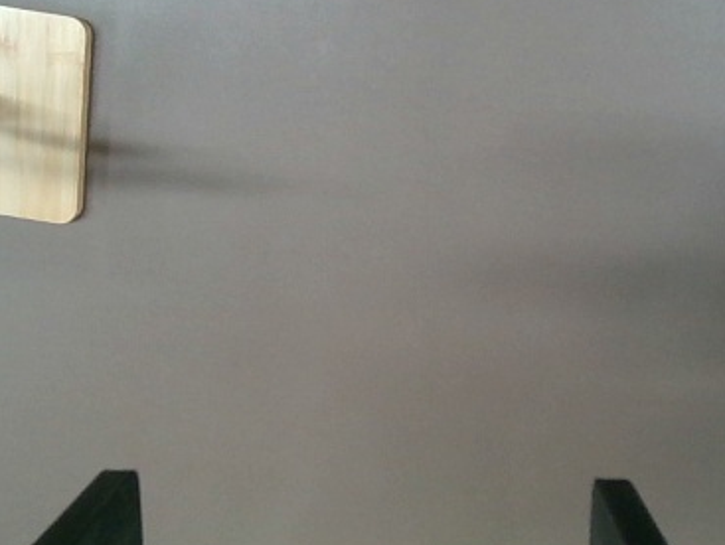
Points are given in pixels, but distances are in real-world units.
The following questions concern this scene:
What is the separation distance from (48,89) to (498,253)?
0.371 meters

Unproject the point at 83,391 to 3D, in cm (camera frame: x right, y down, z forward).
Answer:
(-23.6, 10.1, 67.3)

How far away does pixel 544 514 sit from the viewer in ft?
2.238

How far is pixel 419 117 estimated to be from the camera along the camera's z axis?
0.587 meters

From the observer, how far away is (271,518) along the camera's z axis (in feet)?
2.294

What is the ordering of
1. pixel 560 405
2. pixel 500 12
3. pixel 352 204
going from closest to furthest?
pixel 500 12 → pixel 352 204 → pixel 560 405

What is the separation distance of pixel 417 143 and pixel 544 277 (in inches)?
5.93

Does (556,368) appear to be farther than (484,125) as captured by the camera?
Yes

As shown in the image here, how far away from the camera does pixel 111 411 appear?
0.677 m

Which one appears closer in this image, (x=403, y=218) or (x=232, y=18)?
(x=232, y=18)

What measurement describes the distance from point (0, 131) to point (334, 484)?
1.308 feet

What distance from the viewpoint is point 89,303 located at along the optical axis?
0.649 m

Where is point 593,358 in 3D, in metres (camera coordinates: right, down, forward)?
(0.195, 0.072, 0.637)

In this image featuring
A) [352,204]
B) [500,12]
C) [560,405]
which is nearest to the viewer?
[500,12]

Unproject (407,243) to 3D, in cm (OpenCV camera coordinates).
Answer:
(3.7, -2.4, 61.8)

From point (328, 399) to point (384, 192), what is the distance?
7.32 inches

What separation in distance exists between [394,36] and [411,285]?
0.649 ft

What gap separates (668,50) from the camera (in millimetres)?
560

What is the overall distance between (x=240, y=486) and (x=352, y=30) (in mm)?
402

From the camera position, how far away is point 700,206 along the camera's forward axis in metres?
0.593

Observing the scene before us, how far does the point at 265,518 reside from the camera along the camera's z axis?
0.700 metres

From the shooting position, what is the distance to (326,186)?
0.608 m
